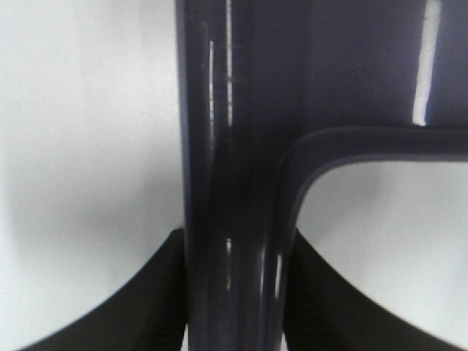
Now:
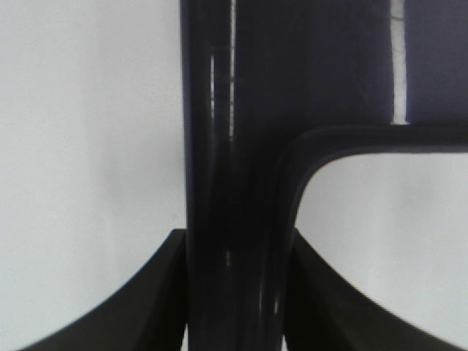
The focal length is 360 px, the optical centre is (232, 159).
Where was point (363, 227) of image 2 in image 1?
[403, 305]
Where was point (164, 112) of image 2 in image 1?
[97, 116]
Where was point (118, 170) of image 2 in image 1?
[22, 201]
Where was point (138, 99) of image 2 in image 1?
[50, 89]
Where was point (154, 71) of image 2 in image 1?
[77, 40]
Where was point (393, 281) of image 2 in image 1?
out of view
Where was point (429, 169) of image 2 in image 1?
out of view
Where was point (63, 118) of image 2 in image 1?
out of view
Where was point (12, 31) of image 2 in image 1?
out of view
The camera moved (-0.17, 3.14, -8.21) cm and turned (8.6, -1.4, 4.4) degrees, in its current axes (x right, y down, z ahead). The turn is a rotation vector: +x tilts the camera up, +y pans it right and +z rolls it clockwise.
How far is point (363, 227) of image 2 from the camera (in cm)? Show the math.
Same point in image 1: (403, 305)
Lens distortion: small
With the camera's turn undone = (403, 305) rotated by (-8.6, 1.4, -4.4) degrees = (441, 359)
Parallax in y = 359 - 227 = 132 px
Pixels from centre = 359 - 159 = 200 px
Depth = (focal length * move down - pixels from centre * move ahead) / parallax = (360 * 3.14 - 200 * (-8.21)) / 132 = (1130.4 - (-1642)) / 132 = 2772.4 / 132 = 21.0 cm
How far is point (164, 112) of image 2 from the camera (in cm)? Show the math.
Same point in image 1: (97, 116)
Lens distortion: small
With the camera's turn undone = (97, 116) rotated by (-8.6, 1.4, -4.4) degrees = (107, 180)
Parallax in y = 180 - 112 = 68 px
Pixels from centre = 180 - 159 = 21 px
Depth = (focal length * move down - pixels from centre * move ahead) / parallax = (360 * 3.14 - 21 * (-8.21)) / 68 = (1130.4 - (-172.41)) / 68 = 1302.81 / 68 = 19.2 cm
